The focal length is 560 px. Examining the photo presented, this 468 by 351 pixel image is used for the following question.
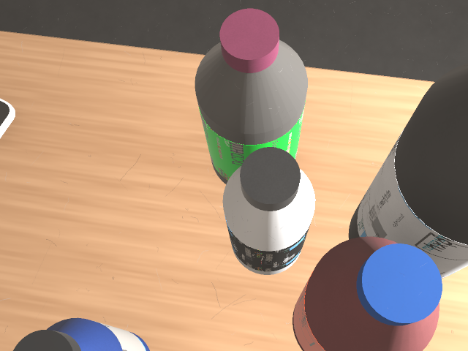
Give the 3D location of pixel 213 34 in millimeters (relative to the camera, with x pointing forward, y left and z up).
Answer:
(1301, 47, 328)

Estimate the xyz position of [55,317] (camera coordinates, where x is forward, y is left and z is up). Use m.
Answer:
(0.402, 0.128, -0.102)

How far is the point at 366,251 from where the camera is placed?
25.1 centimetres

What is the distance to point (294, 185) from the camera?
0.902ft

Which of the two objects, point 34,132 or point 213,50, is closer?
point 213,50

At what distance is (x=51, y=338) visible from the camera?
0.256 metres

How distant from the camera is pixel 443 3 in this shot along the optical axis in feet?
4.266

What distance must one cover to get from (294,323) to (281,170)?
0.457 ft

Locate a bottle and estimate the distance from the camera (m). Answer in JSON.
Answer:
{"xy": [250, 91], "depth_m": 0.300}

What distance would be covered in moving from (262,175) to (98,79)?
0.239 m

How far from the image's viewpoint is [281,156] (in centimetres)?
28.0

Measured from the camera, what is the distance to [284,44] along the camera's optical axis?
0.327m

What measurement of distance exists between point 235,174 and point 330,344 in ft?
0.355

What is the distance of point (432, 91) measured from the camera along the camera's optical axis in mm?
238

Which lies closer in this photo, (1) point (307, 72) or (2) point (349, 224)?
(2) point (349, 224)

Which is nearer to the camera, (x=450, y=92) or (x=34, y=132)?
(x=450, y=92)

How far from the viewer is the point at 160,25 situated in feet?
4.312

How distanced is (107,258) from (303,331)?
167 millimetres
